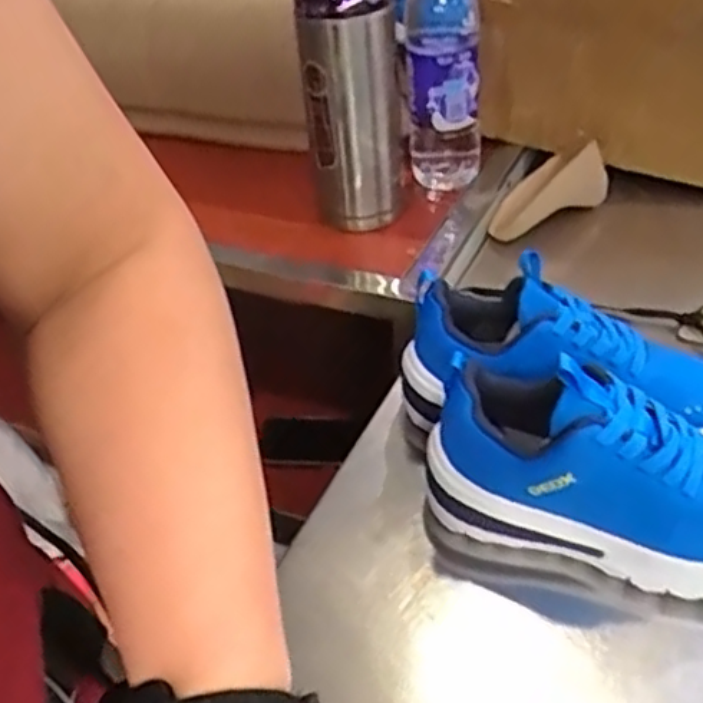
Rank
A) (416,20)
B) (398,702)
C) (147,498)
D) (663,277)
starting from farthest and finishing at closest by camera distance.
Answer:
(663,277), (416,20), (398,702), (147,498)

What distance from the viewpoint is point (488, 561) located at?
0.51 m

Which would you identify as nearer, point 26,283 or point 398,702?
point 26,283

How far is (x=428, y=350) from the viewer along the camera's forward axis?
0.55m

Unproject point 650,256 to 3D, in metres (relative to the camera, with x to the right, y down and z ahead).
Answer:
(0.283, -0.090, 0.791)

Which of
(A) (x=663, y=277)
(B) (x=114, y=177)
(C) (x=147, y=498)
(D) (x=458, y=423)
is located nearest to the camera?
(C) (x=147, y=498)

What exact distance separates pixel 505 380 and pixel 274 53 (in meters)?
0.46

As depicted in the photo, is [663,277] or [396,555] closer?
[396,555]

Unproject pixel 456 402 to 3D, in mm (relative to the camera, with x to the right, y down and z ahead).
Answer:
(60, 29, 478)

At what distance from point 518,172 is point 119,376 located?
0.66 metres

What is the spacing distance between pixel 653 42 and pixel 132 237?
51.8cm

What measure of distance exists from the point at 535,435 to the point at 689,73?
1.001ft

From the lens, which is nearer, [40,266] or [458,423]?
[40,266]

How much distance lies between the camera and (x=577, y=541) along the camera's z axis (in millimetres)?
471

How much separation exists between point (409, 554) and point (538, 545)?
0.08 metres

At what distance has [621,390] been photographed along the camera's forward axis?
0.46 metres

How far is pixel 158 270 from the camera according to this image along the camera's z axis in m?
0.29

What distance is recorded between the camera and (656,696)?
1.393ft

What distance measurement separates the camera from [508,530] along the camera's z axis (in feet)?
1.58

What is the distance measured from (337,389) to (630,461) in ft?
1.19

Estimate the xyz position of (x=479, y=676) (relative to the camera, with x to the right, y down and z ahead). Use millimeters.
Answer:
(68, 171, 444)

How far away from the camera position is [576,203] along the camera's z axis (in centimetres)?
81.2

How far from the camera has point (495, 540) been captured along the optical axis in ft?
1.61
